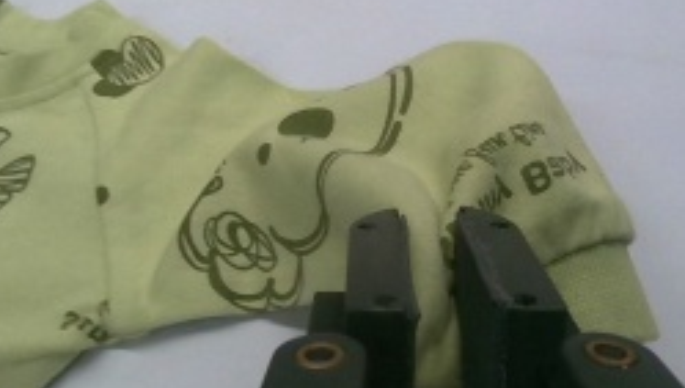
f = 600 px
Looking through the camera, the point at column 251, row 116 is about 21.1 centimeters away.
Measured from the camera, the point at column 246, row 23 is 25.5 centimeters away.
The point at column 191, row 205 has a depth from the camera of 18.6 centimeters.
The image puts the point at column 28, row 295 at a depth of 17.2 centimeters.
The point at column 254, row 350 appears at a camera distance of 15.5 centimeters.
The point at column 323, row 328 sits 8.4 centimeters from the camera.
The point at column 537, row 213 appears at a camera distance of 12.0 centimeters.
